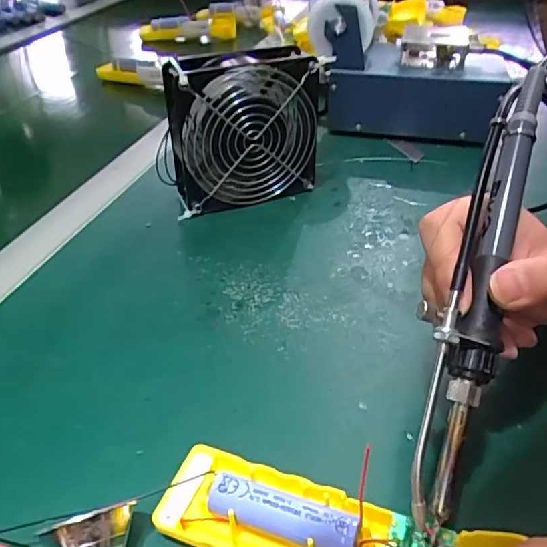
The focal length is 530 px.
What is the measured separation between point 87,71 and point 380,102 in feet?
1.77

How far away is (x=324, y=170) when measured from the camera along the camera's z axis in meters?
0.51

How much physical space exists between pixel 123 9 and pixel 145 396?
96.1 centimetres

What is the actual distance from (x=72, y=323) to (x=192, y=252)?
0.11 meters

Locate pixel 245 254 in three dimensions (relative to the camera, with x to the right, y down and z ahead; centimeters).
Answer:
(-2.2, -1.5, 40.9)

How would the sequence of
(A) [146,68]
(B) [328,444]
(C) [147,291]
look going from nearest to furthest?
1. (B) [328,444]
2. (C) [147,291]
3. (A) [146,68]

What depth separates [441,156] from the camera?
0.52 meters

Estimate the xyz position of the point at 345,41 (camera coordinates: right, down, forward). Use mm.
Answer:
(69, -223, 500)

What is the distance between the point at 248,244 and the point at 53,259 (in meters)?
0.15

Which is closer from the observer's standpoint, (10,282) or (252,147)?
(10,282)

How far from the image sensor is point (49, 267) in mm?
399

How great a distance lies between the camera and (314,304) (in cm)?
36.6

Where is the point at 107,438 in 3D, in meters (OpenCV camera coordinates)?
(-0.090, 0.090, 0.290)

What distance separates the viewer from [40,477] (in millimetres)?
271

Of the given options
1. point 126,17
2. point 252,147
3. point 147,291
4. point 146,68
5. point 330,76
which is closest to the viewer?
point 147,291

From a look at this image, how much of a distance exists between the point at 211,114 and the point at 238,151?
1.57 inches

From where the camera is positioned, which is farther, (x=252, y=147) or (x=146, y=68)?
(x=146, y=68)

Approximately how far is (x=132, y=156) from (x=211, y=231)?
178 millimetres

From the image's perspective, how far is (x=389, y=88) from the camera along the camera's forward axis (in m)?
0.53

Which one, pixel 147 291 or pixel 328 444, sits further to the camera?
pixel 147 291

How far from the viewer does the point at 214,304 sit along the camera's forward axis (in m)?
0.37

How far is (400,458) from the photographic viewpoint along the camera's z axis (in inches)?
10.86

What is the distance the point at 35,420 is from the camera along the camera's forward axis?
0.30 metres
